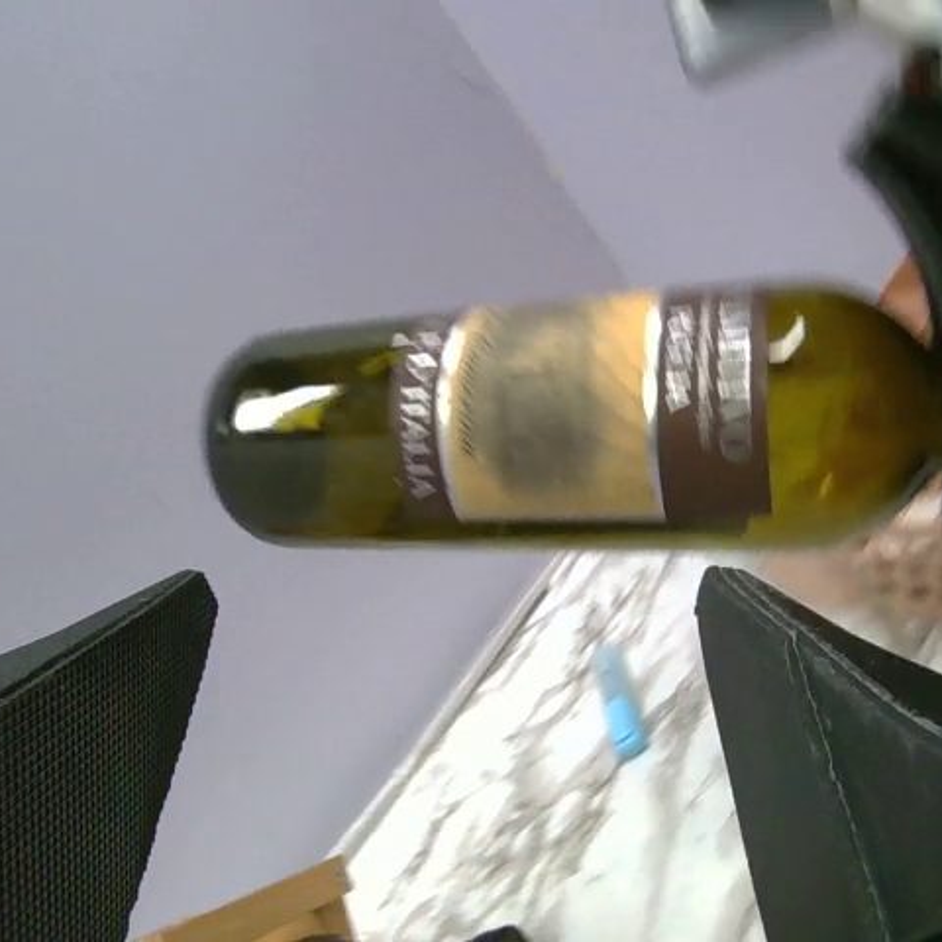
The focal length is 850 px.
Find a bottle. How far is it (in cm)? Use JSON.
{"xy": [715, 417], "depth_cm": 20.9}
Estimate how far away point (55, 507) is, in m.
0.63
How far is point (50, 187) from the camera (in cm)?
63.1
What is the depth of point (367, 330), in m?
0.26
